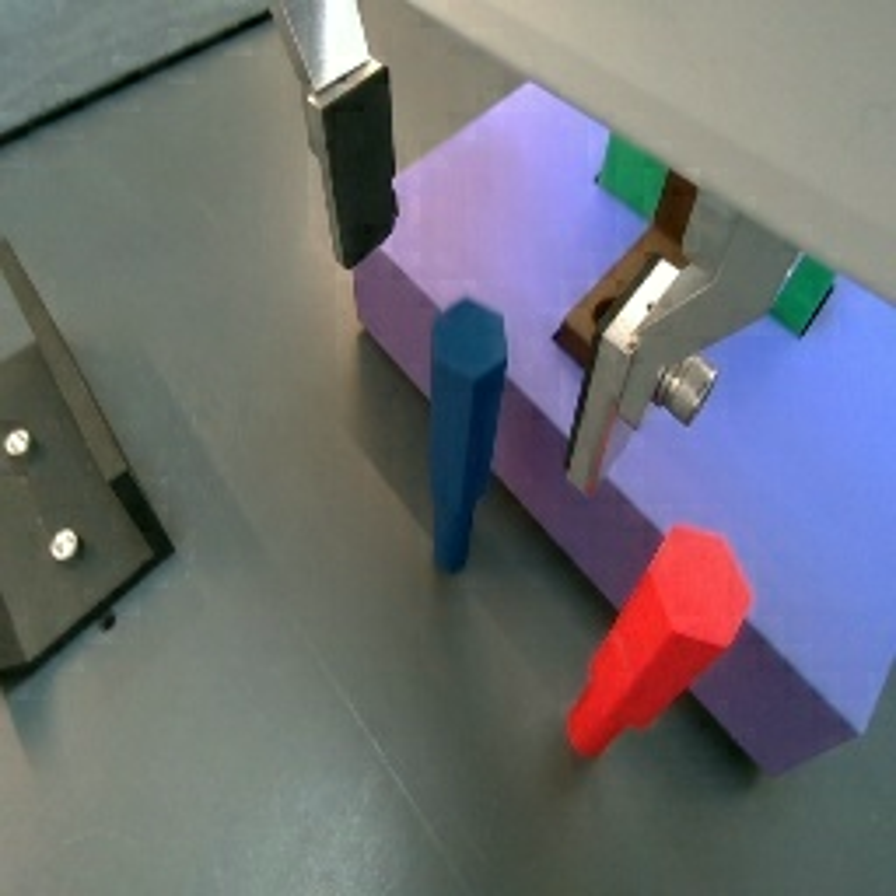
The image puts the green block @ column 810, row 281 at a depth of 0.205 metres.
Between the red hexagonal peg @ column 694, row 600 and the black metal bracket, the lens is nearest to the red hexagonal peg.
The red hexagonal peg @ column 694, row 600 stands 0.099 metres high.
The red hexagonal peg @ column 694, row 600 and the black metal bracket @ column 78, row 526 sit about 0.231 metres from each other.
